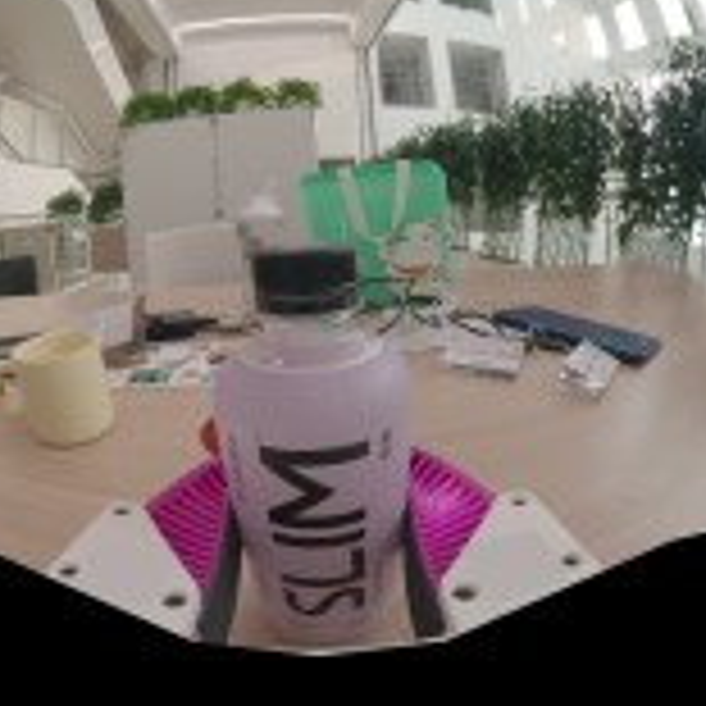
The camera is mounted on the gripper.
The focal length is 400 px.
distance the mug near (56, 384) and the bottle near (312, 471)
It's about 0.29 metres.
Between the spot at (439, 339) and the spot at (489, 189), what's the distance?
Roughly 3.61 metres in a straight line.
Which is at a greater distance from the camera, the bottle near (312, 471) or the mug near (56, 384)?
The mug is the farther one.
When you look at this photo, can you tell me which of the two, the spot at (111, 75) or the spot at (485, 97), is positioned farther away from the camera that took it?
Probably the spot at (485, 97).
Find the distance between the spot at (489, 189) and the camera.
It's 3.55 metres away.
